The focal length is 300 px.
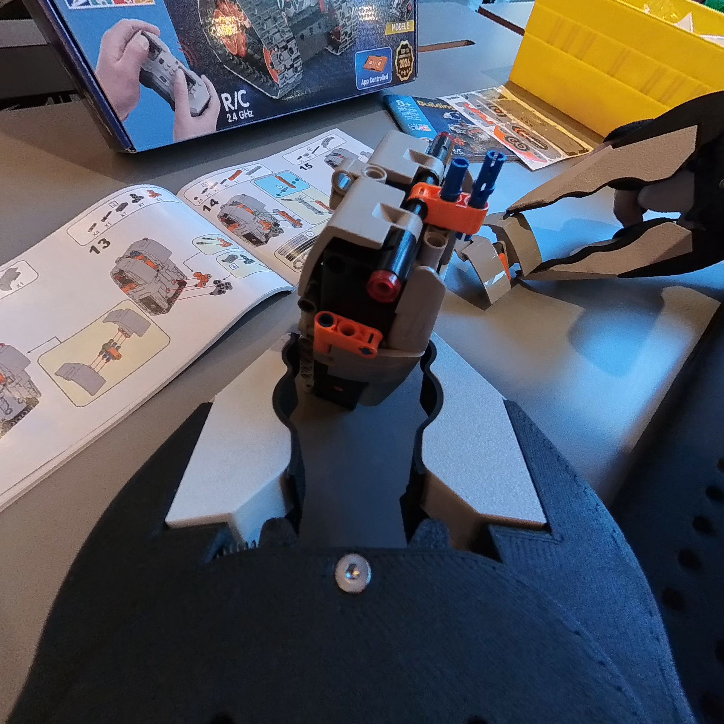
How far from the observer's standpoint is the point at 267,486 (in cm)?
6.8

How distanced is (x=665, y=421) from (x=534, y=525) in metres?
0.201

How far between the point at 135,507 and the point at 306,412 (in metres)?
0.104

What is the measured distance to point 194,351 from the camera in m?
0.166

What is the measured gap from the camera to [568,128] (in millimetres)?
405

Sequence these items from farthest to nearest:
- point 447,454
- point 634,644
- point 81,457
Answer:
point 81,457
point 447,454
point 634,644

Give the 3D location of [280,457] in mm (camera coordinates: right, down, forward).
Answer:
(-20, 24, 75)

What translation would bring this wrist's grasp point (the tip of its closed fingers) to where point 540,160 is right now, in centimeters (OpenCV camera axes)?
(20.4, -21.4, 19.2)

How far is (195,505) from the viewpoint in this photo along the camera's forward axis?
0.211 ft

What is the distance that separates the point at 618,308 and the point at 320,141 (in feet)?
1.002

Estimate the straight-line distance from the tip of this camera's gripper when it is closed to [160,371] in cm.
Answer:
10.8

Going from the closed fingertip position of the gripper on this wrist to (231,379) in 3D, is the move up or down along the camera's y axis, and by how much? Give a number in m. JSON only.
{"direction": "down", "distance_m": 0.024}

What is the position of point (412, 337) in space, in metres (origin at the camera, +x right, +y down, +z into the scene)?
(0.017, -0.008, 0.102)

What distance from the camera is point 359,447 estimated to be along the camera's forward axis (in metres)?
0.162

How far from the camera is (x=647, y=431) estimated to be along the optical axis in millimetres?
194

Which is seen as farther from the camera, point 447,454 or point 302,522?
point 302,522

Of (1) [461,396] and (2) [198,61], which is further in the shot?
(2) [198,61]

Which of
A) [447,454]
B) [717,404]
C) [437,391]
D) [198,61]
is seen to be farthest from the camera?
[198,61]

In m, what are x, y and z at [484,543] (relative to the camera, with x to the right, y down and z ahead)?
(0.025, 0.036, 0.061)

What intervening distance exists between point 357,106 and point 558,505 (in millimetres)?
428

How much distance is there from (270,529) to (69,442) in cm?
14.3

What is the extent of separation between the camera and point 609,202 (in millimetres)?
329

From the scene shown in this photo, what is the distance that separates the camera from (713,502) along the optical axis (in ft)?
0.507

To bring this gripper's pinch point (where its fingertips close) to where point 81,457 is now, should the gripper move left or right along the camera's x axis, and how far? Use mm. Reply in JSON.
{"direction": "left", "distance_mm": 129}

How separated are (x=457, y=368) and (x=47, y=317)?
0.708ft

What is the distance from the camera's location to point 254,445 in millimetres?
78
